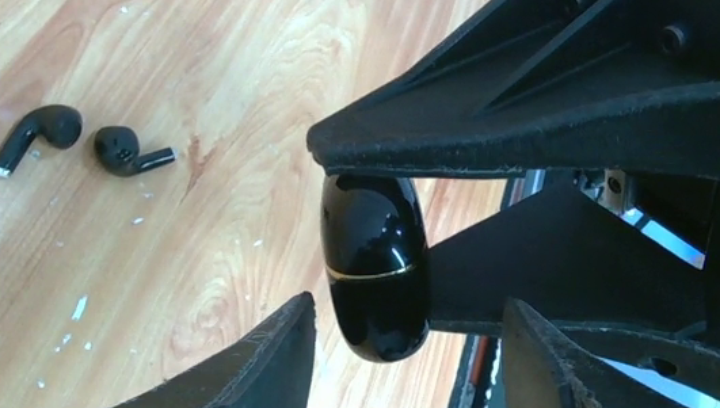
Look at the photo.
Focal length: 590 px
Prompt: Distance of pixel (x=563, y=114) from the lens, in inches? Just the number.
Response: 4.3

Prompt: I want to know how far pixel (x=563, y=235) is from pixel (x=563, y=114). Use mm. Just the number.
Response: 64

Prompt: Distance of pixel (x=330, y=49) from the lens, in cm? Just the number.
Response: 31.9

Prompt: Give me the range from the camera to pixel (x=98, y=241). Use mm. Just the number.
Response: 218

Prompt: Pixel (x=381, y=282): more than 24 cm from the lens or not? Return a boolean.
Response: False

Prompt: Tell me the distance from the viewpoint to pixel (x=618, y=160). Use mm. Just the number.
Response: 107

